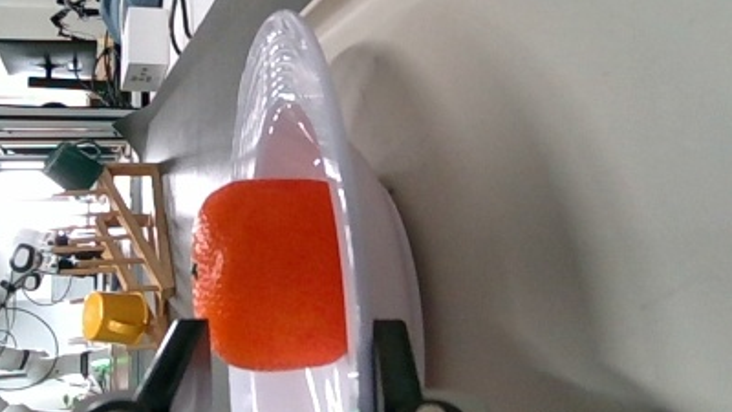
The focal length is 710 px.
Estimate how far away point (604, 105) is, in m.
0.143
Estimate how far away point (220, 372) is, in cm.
55.1
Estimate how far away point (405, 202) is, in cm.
23.3
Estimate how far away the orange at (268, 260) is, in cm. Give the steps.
Physical size ~ 5.8 cm
Opposite edges: (265, 178), (273, 370)
Apparent size = sqrt((273 - 265)**2 + (370 - 178)**2) = 192 px
Depth = focal length * physical size / apparent size = 710 * 5.8 / 192 = 21.4 cm
